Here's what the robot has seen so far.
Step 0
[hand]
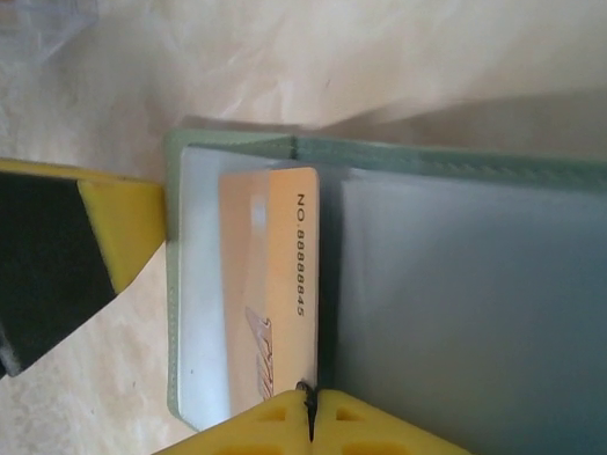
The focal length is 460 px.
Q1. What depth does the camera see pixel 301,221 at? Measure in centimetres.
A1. 9.7

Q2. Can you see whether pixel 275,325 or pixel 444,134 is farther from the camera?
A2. pixel 275,325

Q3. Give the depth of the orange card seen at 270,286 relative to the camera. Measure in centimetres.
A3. 10.8

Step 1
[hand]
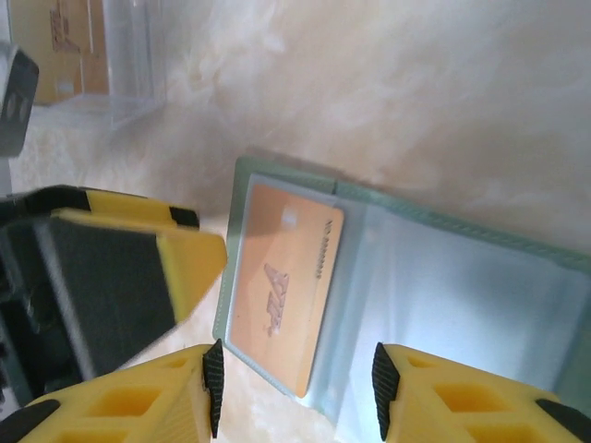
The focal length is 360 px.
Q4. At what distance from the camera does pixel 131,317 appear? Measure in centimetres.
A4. 12.3

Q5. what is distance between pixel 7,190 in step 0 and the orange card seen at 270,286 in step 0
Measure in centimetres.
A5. 7.3

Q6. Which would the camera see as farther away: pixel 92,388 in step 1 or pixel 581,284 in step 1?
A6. pixel 581,284 in step 1

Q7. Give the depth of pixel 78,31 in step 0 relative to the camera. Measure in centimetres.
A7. 21.8

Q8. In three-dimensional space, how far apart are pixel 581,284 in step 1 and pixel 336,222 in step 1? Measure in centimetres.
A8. 8.5

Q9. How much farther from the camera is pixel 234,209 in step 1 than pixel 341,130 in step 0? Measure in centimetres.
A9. 9.7

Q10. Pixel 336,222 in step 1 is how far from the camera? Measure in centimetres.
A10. 15.6

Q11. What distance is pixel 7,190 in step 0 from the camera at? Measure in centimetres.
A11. 11.8

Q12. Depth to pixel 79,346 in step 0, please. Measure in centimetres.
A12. 27.5

